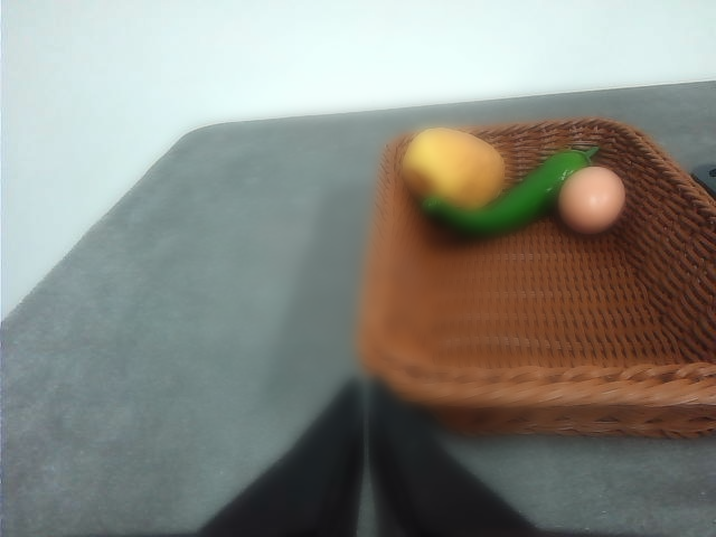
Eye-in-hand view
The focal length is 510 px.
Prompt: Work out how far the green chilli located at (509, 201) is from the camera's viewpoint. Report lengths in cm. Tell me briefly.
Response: Around 37 cm.

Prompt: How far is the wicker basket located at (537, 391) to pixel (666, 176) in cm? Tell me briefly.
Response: Around 21 cm, point to point.

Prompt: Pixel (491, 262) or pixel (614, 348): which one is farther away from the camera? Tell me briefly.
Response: Probably pixel (491, 262).

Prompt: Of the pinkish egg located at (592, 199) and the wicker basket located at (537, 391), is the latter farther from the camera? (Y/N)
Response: N

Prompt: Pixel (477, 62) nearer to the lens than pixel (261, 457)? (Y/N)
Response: N

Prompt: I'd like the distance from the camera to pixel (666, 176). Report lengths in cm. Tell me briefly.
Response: 33 cm or so.

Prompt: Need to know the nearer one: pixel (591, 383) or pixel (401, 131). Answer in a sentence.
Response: The closer one is pixel (591, 383).

